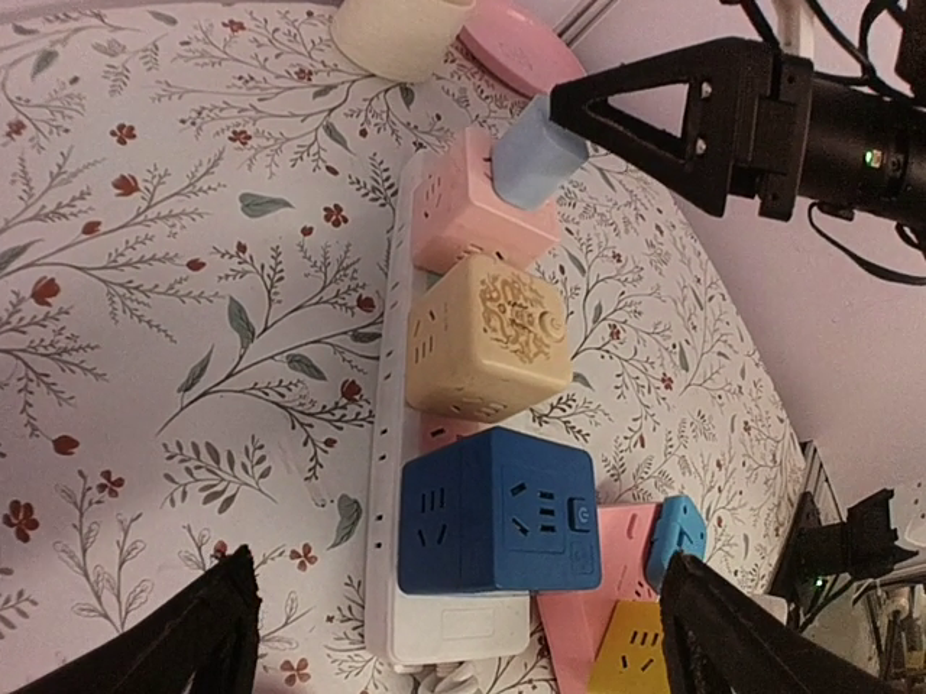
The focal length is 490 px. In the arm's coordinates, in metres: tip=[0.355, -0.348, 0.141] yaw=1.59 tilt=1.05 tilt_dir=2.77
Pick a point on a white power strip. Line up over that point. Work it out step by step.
White power strip: at (413, 629)
Spot straight below the gripper: (291, 575)
Error right in the picture ≈ 0.047 m
Error up in the picture ≈ -0.021 m
Picture right, in the arm's axes = (cos(yaw), sin(yaw)) = (cos(1.59), sin(1.59)) = (-0.019, 1.000)
Picture up, in the arm's axes = (-sin(yaw), cos(yaw)) = (-1.000, -0.019)
Move = error right * picture right + error up * picture up = 0.047 * (-0.019, 1.000) + (-0.021) * (-1.000, -0.019) = (0.020, 0.047) m
New position = tip + move = (0.355, -0.348) + (0.020, 0.047) = (0.375, -0.301) m
Distance to move = sqrt(0.020^2 + 0.047^2) = 0.051 m
Lined up before moving (within 0.02 m)? 0.051 >= 0.02, so no
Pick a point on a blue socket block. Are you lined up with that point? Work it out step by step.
Blue socket block: at (497, 509)
Spot straight below the gripper: (291, 575)
Error right in the picture ≈ 0.043 m
Error up in the picture ≈ 0.025 m
Picture right, in the arm's axes = (cos(yaw), sin(yaw)) = (cos(1.59), sin(1.59)) = (-0.019, 1.000)
Picture up, in the arm's axes = (-sin(yaw), cos(yaw)) = (-1.000, -0.019)
Move = error right * picture right + error up * picture up = 0.043 * (-0.019, 1.000) + 0.025 * (-1.000, -0.019) = (-0.026, 0.043) m
New position = tip + move = (0.355, -0.348) + (-0.026, 0.043) = (0.329, -0.305) m
Distance to move = sqrt((-0.026)^2 + 0.043^2) = 0.050 m
Lined up (within 0.02 m)? 0.050 >= 0.02, so no
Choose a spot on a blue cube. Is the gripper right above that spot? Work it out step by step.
Blue cube: at (536, 158)
Spot straight below the gripper: (291, 575)
Error right in the picture ≈ 0.052 m
Error up in the picture ≈ 0.174 m
Picture right, in the arm's axes = (cos(yaw), sin(yaw)) = (cos(1.59), sin(1.59)) = (-0.019, 1.000)
Picture up, in the arm's axes = (-sin(yaw), cos(yaw)) = (-1.000, -0.019)
Move = error right * picture right + error up * picture up = 0.052 * (-0.019, 1.000) + 0.174 * (-1.000, -0.019) = (-0.175, 0.049) m
New position = tip + move = (0.355, -0.348) + (-0.175, 0.049) = (0.180, -0.299) m
Distance to move = sqrt((-0.175)^2 + 0.049^2) = 0.182 m
Lined up (within 0.02 m)? 0.182 >= 0.02, so no
